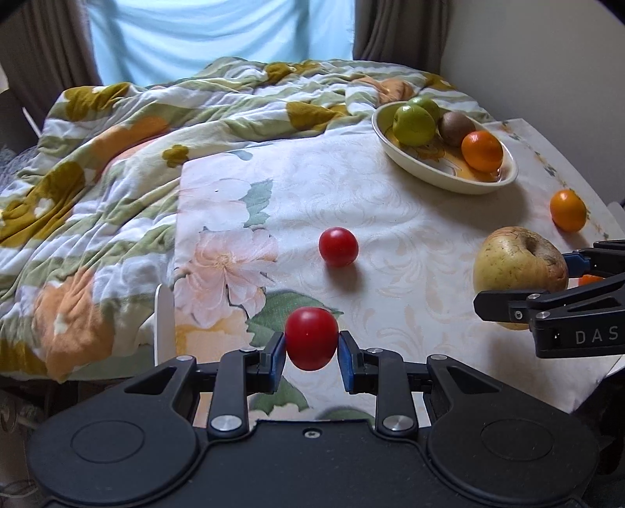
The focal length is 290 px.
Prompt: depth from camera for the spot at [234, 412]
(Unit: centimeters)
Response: Roughly 6.5 centimeters from the viewpoint.

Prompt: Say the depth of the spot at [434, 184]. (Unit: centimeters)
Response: 27.8 centimeters, roughly.

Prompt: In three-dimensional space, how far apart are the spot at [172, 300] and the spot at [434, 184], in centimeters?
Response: About 27.0 centimeters.

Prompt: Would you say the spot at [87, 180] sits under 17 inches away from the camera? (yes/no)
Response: No.

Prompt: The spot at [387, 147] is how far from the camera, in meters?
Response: It's about 0.284 meters away.

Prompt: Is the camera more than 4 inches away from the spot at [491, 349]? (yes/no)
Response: Yes.

